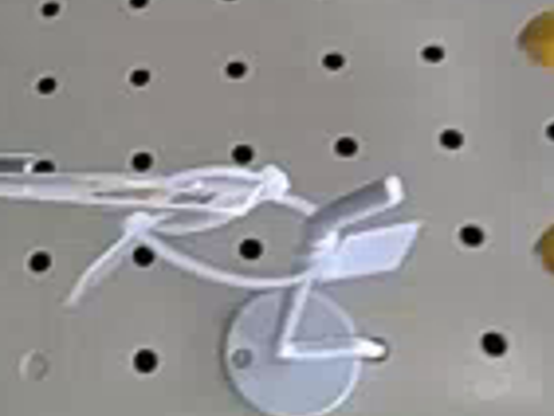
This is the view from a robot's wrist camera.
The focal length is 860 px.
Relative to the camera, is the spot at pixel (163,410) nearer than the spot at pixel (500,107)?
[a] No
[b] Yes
b
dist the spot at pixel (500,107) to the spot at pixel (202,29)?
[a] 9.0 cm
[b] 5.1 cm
a
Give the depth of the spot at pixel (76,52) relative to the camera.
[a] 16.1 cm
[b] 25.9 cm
b
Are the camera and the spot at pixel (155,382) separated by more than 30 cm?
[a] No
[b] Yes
a
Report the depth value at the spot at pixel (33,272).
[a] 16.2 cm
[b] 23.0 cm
b
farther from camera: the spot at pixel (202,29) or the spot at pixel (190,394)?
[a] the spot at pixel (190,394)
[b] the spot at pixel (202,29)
b
